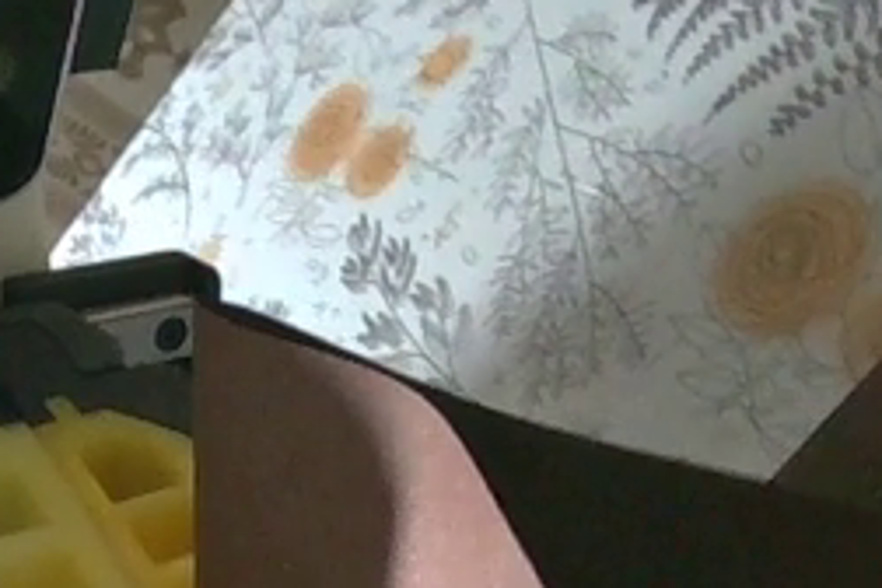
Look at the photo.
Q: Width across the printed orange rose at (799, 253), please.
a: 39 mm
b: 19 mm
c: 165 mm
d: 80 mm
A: a
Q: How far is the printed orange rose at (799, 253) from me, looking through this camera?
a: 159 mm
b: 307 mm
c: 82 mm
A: b
